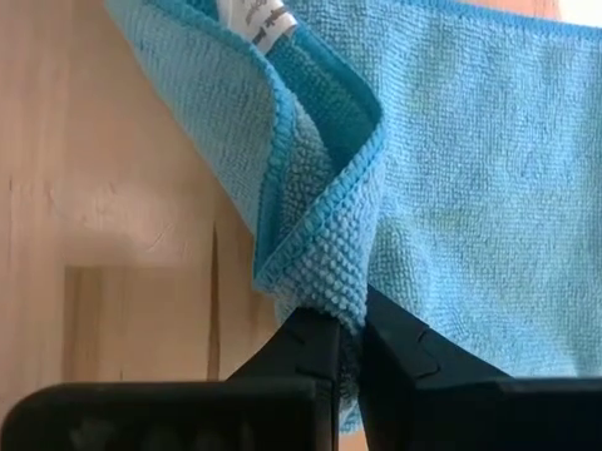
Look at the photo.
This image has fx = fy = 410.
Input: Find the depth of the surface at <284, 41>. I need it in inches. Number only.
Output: 4.0
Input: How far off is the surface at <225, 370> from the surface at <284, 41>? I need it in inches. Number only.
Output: 4.1
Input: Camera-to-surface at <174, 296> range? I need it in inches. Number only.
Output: 5.2
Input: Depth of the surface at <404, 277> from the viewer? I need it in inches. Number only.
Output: 5.4
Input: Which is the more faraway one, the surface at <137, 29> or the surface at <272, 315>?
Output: surface at <272, 315>
